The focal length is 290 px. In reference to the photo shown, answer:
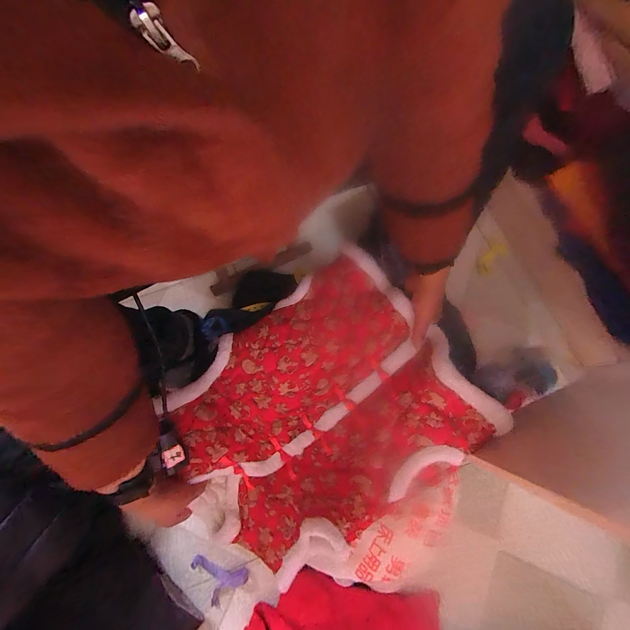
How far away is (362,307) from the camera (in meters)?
0.546

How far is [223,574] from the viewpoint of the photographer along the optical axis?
535 mm

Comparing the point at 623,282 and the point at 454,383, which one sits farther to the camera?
the point at 623,282

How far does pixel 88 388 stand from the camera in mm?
275

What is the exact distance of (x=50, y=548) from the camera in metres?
0.402

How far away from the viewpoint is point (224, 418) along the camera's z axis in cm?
50.1

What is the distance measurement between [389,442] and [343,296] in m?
0.267

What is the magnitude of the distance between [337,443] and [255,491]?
0.169m

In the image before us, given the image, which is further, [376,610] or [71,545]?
[376,610]

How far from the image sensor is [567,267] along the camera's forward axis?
59.1 cm

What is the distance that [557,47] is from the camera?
501 millimetres

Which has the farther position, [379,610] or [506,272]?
[506,272]

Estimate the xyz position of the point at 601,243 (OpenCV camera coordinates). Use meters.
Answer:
(0.531, -0.132, 0.535)

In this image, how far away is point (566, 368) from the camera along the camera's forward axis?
61.9cm

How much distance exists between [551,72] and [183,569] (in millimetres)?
1127

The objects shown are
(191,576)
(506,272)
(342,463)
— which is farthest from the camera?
(506,272)

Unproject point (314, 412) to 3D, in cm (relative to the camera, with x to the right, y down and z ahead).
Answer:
(0.0, 17.8, 52.8)

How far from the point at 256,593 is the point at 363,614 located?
192 mm

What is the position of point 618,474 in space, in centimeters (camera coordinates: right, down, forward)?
(57.4, 30.1, 54.6)

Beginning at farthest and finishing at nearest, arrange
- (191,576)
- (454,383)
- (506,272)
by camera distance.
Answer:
(506,272) > (191,576) > (454,383)

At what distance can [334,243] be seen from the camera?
2.227 feet

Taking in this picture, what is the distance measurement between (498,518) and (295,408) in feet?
1.494

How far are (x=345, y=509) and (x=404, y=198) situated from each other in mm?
450
